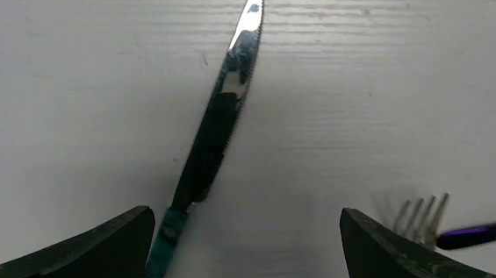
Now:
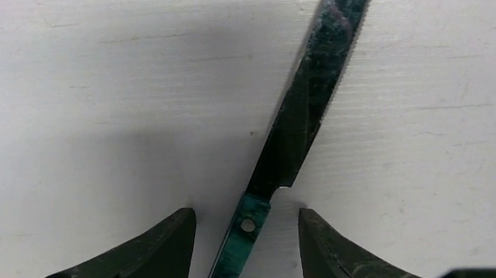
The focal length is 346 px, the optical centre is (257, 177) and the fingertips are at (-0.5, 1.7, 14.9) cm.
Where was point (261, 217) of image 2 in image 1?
[180, 226]
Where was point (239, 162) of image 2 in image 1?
[165, 182]
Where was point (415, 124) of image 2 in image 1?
[299, 159]
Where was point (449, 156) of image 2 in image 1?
[328, 185]
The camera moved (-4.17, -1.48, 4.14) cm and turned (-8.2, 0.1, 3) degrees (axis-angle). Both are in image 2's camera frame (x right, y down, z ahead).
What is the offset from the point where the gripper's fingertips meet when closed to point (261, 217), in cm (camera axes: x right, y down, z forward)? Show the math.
Same point in image 1: (180, 226)
Lens distortion: small
Corrected for the turn = (180, 226) rotated by (8.2, -0.1, -3) degrees = (182, 180)
Parallax in x = 182 - 261 = -79 px
Pixels from centre = 182 - 257 = -75 px
Depth = (focal length × move right - pixels from centre × move ahead) / parallax = (346 × (-4.17) - (-75) × 4.14) / (-79) = (-1442.82 - (-310.5)) / (-79) = -1132.32 / (-79) = 14.3 cm
Right of the camera = (x - centre x) × depth / focal length = (261 - 257) × 14.3 / 346 = 0.2 cm
Down from the camera = (y - centre y) × depth / focal length = (217 - 177) × 14.3 / 346 = 1.7 cm
From the fingertips = (right, down, depth) - fingertips = (0.2, 1.7, 14.3) - (-0.5, 1.7, 14.9) = (0.7, 0.0, -0.6) cm
Between the fingers? yes
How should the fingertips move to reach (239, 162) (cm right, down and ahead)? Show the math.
Same point in image 1: (165, 182)
Lens distortion: small
Corrected for the turn = (165, 182) rotated by (8.2, -0.1, -3) degrees = (163, 137)
Parallax in x = 163 - 239 = -76 px
Pixels from centre = 163 - 257 = -94 px
Depth = (focal length × move right - pixels from centre × move ahead) / parallax = (346 × (-4.17) - (-94) × 4.14) / (-76) = (-1442.82 - (-389.16)) / (-76) = -1053.66 / (-76) = 13.9 cm
Right of the camera = (x - centre x) × depth / focal length = (239 - 257) × 13.9 / 346 = -0.7 cm
Down from the camera = (y - centre y) × depth / focal length = (162 - 177) × 13.9 / 346 = -0.6 cm
From the fingertips = (right, down, depth) - fingertips = (-0.7, -0.6, 13.9) - (-0.5, 1.7, 14.9) = (-0.2, -2.3, -1.0) cm
Between the fingers? no
